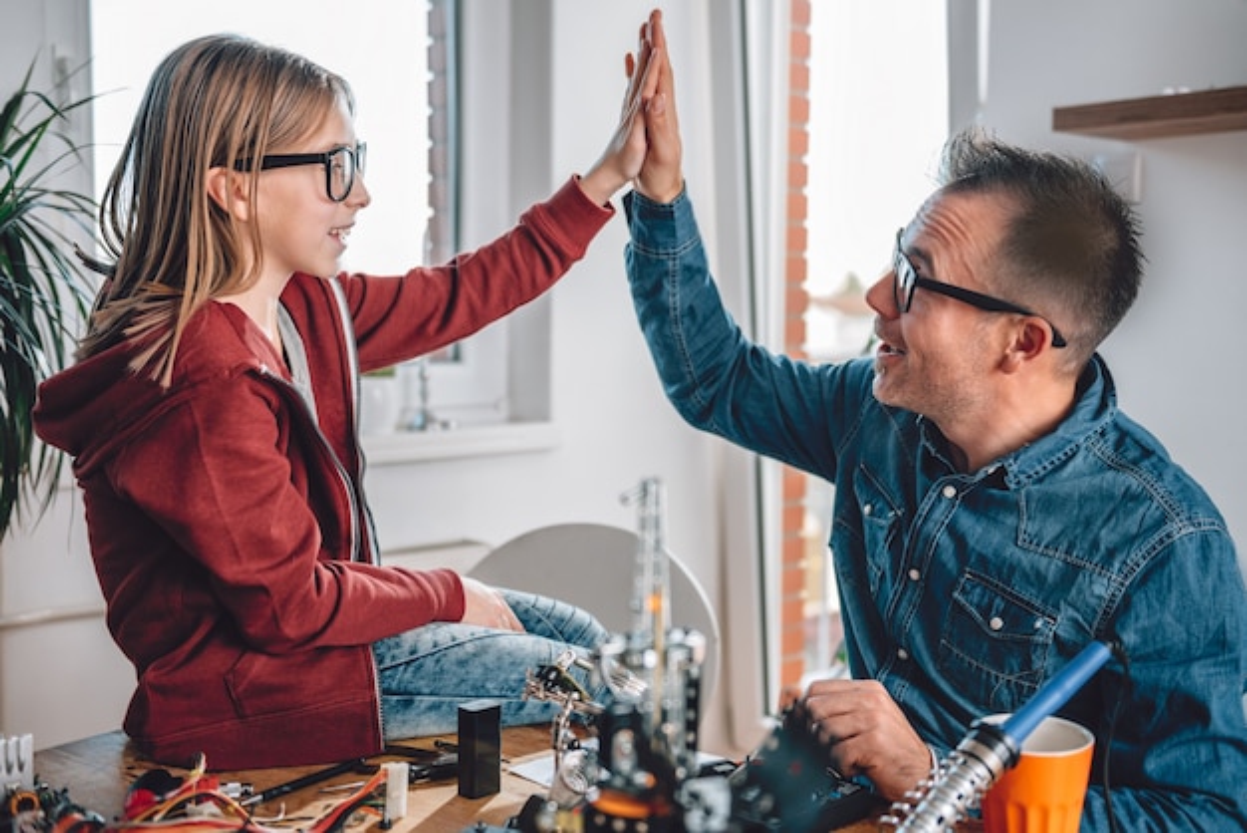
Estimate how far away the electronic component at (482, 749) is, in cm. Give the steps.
Edge pixels: (478, 700), (478, 799)
Real span ≈ 8.8 cm
Span in the image = 799 - 700 = 99 px
Focal length ≈ 1310 px
Distance = focal length · real span / span in the image = 1310 · 8.8 / 99 = 116.4 cm
